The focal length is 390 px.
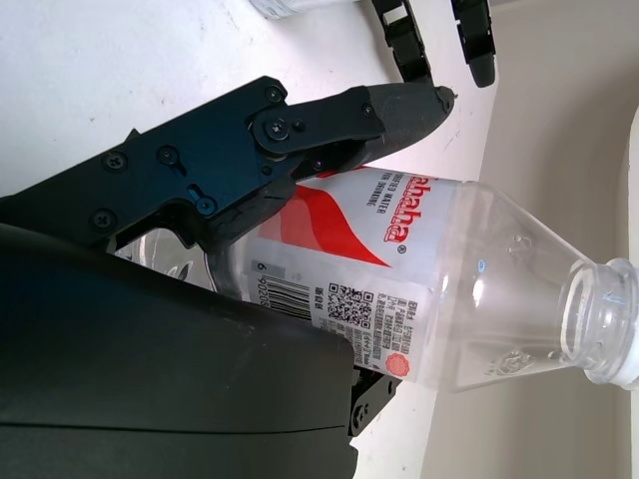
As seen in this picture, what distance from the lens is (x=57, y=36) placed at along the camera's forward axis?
127mm

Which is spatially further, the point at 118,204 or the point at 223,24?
the point at 223,24

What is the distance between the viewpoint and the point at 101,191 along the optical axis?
65mm

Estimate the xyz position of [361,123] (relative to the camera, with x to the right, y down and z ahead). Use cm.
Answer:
(0.8, -2.7, 9.0)

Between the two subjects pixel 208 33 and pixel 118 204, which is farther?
pixel 208 33

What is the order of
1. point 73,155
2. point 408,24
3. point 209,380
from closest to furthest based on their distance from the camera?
point 209,380 < point 73,155 < point 408,24

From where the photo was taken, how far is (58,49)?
12.8cm

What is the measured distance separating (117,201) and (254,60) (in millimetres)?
162

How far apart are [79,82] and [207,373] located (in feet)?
0.409

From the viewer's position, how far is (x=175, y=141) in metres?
0.072

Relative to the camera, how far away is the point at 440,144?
49.5 cm

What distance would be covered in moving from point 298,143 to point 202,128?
19mm

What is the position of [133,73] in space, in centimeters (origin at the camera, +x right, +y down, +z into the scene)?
(-7.5, -6.4, 15.0)

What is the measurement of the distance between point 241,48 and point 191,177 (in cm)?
14.9

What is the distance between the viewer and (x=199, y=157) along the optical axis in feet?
0.242

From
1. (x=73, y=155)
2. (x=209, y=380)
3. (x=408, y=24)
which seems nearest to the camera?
(x=209, y=380)

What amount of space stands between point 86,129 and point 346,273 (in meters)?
0.112

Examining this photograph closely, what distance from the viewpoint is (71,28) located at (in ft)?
0.426

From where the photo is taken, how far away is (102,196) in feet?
0.214

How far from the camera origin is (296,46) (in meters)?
0.229

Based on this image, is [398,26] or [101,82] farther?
[398,26]

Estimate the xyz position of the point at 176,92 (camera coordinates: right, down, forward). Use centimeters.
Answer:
(-6.5, -6.3, 16.6)
